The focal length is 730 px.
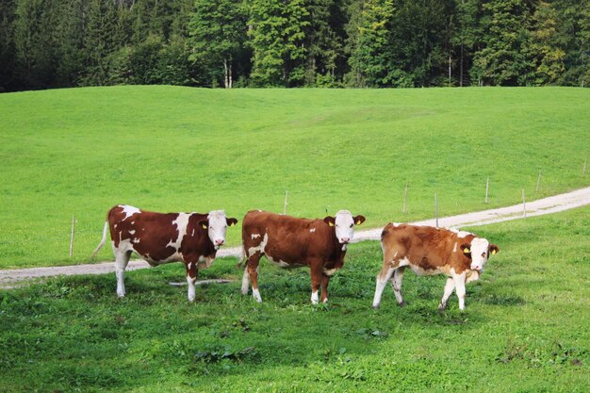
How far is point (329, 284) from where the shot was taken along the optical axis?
19250 millimetres

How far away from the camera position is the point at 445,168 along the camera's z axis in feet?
167

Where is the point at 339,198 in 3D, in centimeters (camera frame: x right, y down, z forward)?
(262, 11, 4253)

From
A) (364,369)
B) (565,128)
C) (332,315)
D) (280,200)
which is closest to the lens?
(364,369)

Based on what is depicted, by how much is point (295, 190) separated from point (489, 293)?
88.0 feet

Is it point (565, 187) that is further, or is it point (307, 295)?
point (565, 187)

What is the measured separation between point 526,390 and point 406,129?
50.2 metres

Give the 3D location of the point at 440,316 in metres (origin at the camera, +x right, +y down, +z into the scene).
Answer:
(3.14, 2.58, 15.66)

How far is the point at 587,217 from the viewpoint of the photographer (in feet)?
113

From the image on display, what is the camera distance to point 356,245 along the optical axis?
27.2 metres

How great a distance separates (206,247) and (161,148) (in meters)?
41.4

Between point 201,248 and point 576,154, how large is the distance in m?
46.4

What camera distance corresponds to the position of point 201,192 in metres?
44.5

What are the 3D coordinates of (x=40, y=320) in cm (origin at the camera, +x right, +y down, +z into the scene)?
(-511, 249, 1455)

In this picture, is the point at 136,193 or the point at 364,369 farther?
the point at 136,193

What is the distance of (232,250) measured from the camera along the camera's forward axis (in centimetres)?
2772

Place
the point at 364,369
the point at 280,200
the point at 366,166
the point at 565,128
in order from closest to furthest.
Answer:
the point at 364,369 < the point at 280,200 < the point at 366,166 < the point at 565,128

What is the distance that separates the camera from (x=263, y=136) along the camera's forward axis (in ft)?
201

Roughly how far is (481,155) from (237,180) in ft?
62.0

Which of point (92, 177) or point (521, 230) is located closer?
point (521, 230)

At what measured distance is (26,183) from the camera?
4719 centimetres

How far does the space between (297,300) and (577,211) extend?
2521cm

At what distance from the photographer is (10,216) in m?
36.6
